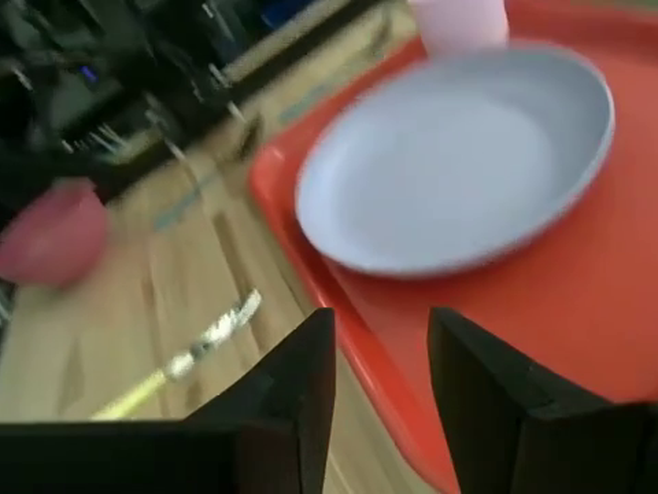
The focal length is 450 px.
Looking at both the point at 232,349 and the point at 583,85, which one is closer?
the point at 583,85

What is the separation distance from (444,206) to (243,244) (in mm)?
213

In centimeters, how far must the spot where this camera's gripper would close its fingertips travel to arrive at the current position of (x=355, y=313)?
22.4

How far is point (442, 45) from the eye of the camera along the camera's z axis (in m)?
0.44

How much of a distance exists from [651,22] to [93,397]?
0.58 meters

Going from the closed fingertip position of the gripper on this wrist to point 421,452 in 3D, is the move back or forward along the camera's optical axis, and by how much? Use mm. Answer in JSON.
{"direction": "forward", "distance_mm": 120}

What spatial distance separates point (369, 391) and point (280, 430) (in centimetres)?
22.4

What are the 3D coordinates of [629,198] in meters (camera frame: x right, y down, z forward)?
(0.196, -0.032, 0.285)

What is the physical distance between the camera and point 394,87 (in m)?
0.45

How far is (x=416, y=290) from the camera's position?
320 millimetres

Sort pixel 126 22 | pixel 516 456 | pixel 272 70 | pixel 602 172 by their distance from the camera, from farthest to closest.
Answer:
pixel 272 70
pixel 126 22
pixel 602 172
pixel 516 456

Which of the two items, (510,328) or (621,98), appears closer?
(510,328)

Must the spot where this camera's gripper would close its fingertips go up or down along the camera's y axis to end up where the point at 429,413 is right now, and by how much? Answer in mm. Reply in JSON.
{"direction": "down", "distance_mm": 79}

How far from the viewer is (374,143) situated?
43.8 cm

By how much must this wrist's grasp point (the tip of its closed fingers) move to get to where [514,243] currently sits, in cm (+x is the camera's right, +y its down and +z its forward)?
(9.9, -2.1, 15.6)

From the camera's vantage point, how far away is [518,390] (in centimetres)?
6.3

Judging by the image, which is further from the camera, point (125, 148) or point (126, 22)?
point (125, 148)

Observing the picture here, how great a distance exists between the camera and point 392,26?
0.62 meters

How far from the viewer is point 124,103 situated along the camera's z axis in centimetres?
98.3

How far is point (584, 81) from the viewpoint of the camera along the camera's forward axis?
31.9cm

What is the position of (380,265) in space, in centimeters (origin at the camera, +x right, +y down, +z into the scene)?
(3.6, 1.3, 31.1)

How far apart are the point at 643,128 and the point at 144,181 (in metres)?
0.63

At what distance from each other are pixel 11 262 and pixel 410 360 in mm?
538

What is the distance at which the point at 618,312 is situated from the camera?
245mm

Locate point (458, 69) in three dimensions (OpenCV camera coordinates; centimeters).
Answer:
(12.3, -16.9, 42.0)

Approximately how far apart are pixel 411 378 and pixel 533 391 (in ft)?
0.74

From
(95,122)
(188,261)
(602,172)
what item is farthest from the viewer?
(95,122)
